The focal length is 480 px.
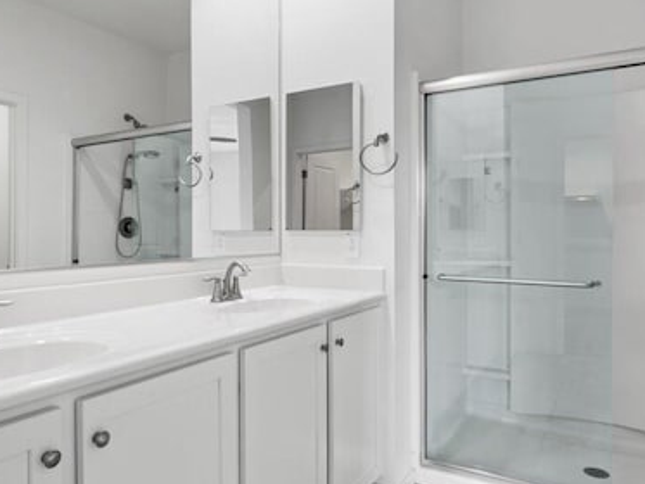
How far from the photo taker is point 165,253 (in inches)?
68.4

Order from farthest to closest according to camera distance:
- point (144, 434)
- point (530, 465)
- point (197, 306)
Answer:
point (530, 465), point (197, 306), point (144, 434)

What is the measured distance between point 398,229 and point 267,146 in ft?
2.38

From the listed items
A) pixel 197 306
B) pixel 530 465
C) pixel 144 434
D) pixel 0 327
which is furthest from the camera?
pixel 530 465

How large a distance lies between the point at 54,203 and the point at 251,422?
84 cm

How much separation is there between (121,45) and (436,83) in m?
1.27

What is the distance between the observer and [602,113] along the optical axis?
6.41ft

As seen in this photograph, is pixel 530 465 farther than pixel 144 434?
Yes

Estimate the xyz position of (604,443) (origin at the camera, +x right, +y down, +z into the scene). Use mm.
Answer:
(1176, 836, 2001)

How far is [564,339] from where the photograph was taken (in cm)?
211

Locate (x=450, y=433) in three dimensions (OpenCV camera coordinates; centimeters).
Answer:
(60, 89, 226)

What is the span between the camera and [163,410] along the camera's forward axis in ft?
3.32

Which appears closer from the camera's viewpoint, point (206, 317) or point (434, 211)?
point (206, 317)

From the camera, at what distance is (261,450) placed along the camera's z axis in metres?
1.28

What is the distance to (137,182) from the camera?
1.64 metres

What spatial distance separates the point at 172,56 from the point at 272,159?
0.64 meters

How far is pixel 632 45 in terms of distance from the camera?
7.99 ft

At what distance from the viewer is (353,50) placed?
2020 millimetres

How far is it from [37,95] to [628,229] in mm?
2424

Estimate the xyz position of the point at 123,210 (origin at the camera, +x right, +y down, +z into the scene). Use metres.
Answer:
(-0.65, -0.11, 1.59)

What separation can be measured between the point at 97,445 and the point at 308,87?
167 centimetres

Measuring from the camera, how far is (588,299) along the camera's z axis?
2033mm

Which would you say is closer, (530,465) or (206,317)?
(206,317)
